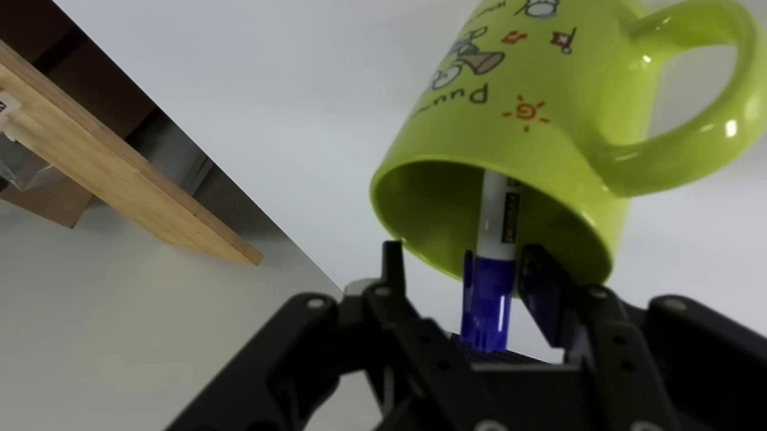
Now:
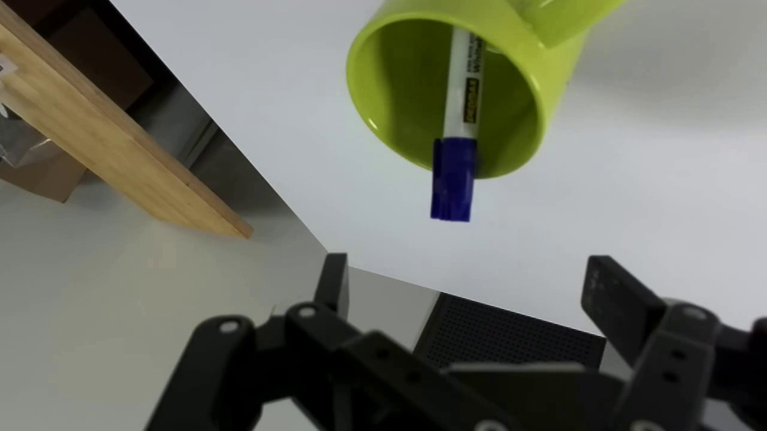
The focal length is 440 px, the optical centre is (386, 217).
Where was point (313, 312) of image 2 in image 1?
on the gripper
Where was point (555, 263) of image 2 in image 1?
hidden
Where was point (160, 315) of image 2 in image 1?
[169, 344]
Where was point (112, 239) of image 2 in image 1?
[120, 263]
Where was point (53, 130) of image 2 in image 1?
[57, 159]
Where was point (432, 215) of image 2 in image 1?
[466, 341]
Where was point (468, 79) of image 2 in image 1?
[505, 193]
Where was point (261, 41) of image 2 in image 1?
[268, 105]
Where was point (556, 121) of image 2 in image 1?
hidden
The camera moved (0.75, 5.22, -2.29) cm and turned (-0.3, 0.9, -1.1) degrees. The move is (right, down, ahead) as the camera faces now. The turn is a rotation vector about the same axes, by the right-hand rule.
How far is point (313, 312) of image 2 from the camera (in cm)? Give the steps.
Match in image 1: it moves with the camera, so can't triangulate
Depth by eye ≈ 11.6 cm
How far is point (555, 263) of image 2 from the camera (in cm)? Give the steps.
Match in image 1: hidden, so can't triangulate
Depth by eye ≈ 42.1 cm
